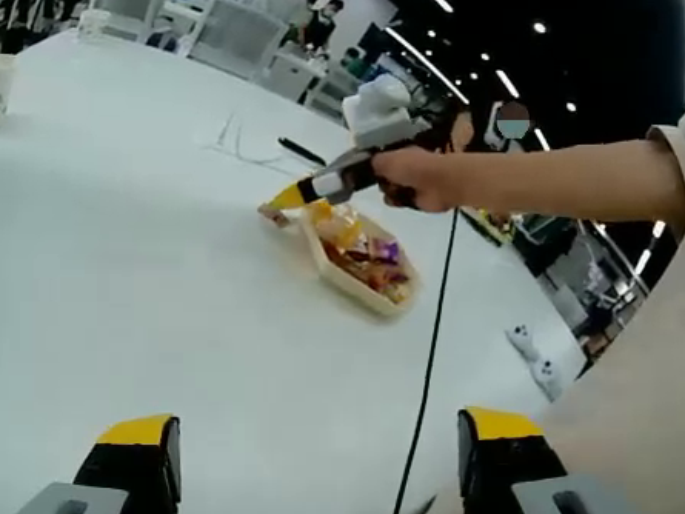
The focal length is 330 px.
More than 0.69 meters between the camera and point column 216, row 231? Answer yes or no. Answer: No
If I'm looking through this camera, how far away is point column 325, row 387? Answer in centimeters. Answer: 28.5
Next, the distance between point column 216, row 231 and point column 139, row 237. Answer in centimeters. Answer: 9.3
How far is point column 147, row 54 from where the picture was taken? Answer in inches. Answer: 25.7
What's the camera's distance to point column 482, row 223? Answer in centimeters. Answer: 161.2
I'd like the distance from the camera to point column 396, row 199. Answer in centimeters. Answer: 38.8
